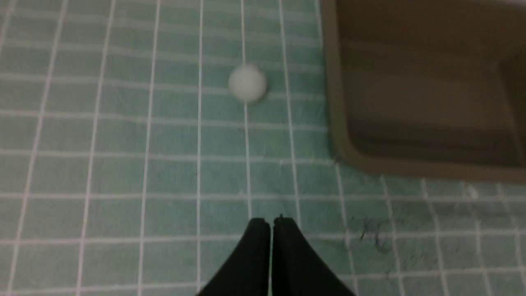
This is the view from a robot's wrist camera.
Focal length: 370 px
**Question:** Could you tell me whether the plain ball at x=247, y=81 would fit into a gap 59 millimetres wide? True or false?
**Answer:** True.

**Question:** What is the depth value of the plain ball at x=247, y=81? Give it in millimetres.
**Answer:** Roughly 370 millimetres.

